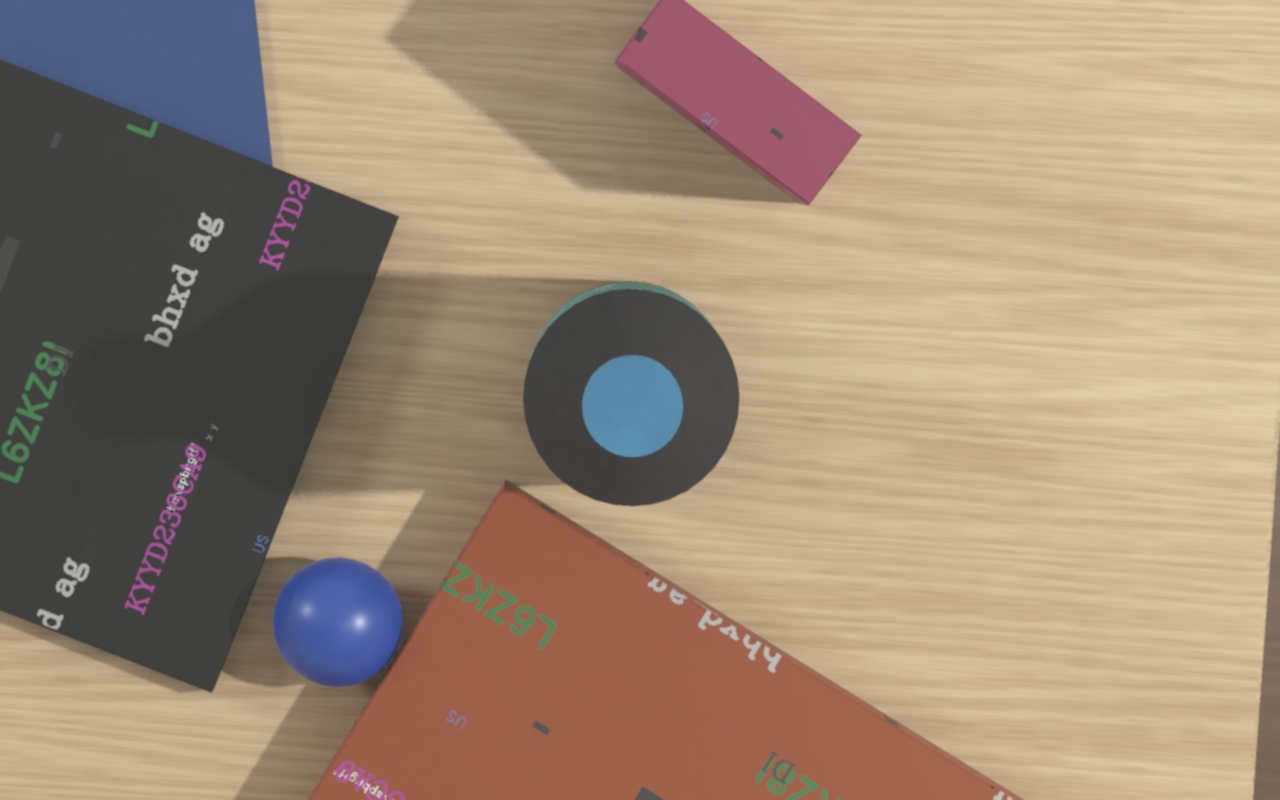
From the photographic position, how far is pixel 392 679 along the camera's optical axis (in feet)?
5.681

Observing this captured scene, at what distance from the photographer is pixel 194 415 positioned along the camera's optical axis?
174.4 centimetres

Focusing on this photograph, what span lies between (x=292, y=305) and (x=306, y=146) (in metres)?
0.054

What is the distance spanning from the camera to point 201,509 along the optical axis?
5.726ft

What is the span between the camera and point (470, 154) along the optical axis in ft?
5.757

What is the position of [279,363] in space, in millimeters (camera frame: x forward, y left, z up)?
(1744, 119, 12)

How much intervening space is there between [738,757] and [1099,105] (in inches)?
9.76

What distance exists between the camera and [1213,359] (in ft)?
5.773

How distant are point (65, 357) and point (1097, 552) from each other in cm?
34.9

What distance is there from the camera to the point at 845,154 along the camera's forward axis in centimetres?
166.6

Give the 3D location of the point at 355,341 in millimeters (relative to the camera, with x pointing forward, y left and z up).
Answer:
(1757, 95, 19)

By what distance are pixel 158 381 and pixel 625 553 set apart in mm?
165

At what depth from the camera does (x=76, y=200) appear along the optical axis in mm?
1741

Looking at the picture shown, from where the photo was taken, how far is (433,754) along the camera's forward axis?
173.3 cm
